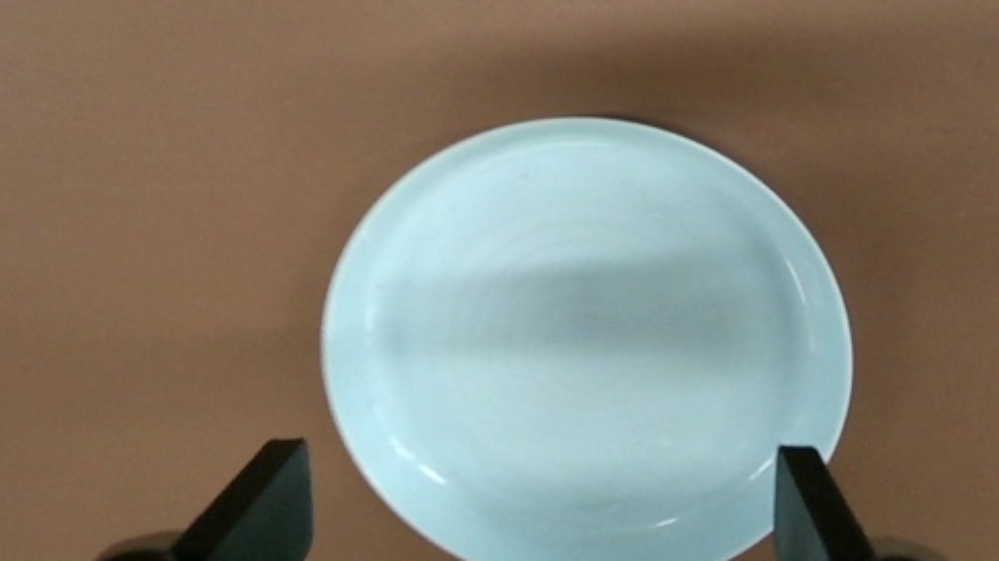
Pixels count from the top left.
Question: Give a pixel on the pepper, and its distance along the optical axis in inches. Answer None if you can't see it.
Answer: None

